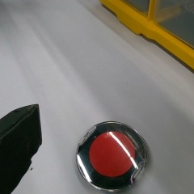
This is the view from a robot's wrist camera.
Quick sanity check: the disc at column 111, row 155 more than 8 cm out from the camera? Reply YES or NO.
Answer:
YES
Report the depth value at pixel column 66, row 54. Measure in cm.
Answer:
From where the picture was taken, pixel column 66, row 54 is about 25.1 cm away.
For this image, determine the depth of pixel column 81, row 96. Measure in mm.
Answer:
Seen from the camera, pixel column 81, row 96 lies at a depth of 204 mm.
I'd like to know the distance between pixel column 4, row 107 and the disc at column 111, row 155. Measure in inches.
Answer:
The disc at column 111, row 155 lies at a distance from pixel column 4, row 107 of about 5.3 in.
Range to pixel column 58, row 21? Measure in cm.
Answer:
The range from the camera to pixel column 58, row 21 is 30.5 cm.
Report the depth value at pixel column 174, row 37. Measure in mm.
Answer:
The depth of pixel column 174, row 37 is 217 mm.
